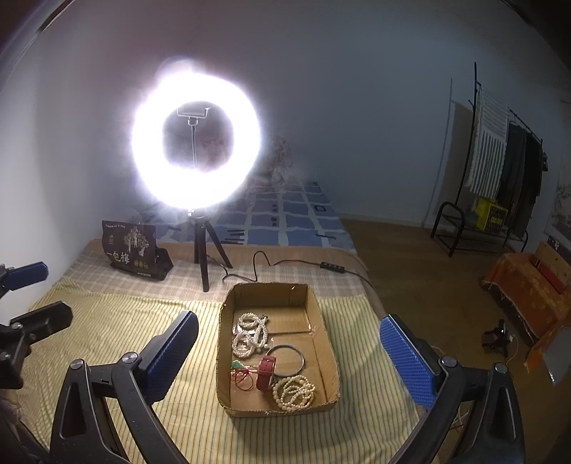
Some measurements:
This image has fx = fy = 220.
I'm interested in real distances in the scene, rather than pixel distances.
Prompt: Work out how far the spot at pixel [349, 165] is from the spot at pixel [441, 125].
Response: Roughly 1.024 metres.

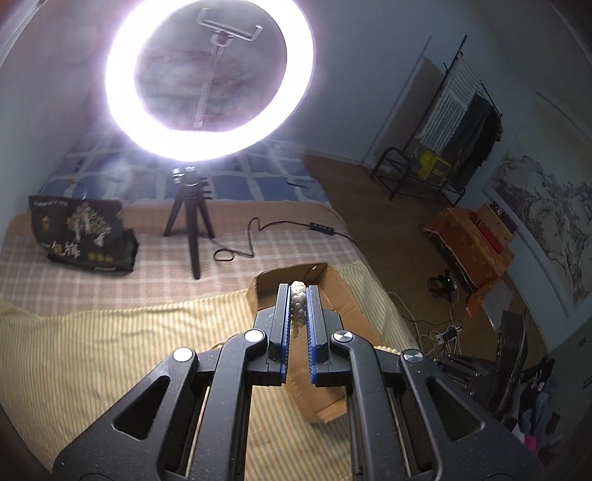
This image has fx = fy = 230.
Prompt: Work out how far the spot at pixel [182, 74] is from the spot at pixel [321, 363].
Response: Roughly 0.303 metres.

